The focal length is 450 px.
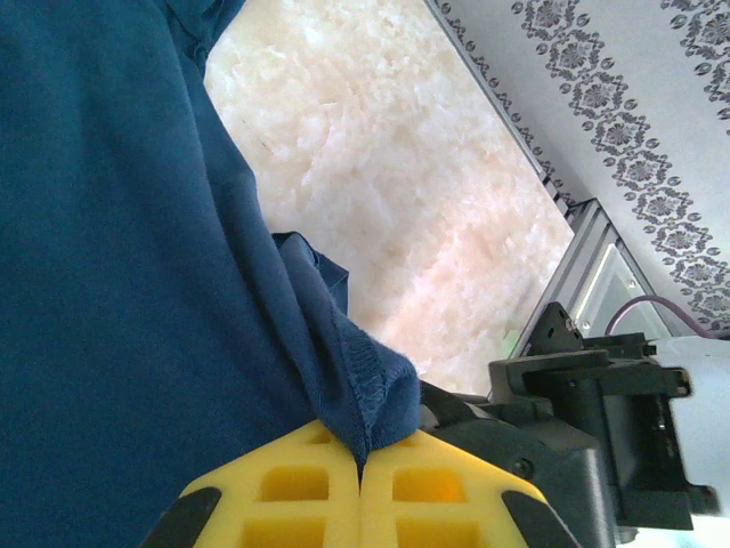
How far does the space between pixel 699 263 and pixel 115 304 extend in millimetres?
726

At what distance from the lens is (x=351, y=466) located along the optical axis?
71 mm

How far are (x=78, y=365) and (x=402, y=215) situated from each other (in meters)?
0.305

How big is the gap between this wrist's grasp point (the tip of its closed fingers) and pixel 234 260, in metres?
0.162

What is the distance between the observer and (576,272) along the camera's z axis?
590 mm

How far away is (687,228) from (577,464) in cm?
62.8

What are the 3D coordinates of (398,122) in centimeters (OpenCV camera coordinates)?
(4.3, -16.0, 46.3)

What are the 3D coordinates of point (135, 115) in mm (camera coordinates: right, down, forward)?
(-132, -96, 265)

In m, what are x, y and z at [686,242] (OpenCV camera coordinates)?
(0.459, -0.049, 0.619)

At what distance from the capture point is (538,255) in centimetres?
55.1

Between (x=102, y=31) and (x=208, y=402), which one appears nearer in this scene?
(x=208, y=402)

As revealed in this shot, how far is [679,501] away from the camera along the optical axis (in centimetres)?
18.0

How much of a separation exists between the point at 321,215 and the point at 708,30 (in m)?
0.460

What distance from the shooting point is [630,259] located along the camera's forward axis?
67.4 centimetres

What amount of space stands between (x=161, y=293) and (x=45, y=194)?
0.263 feet

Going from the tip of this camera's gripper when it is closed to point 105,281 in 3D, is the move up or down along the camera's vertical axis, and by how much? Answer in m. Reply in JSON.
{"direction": "up", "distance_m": 0.032}

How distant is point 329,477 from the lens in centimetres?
7.0

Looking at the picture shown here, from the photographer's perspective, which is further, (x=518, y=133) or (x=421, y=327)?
(x=518, y=133)

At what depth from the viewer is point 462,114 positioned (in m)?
0.525

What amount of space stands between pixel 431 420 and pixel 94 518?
0.532 ft

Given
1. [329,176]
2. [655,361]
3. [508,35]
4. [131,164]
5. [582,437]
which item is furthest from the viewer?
[508,35]

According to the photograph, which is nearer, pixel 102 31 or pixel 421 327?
pixel 102 31

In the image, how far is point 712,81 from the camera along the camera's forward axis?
49.4 cm

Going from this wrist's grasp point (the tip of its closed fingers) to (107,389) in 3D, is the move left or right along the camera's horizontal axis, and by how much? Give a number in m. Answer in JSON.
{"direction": "left", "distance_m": 0.122}

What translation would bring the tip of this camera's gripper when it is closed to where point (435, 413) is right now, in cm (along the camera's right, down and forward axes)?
(2.6, 1.2, 5.9)

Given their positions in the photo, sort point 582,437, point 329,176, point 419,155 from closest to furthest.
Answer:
1. point 582,437
2. point 329,176
3. point 419,155

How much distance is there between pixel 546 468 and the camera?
0.129 m
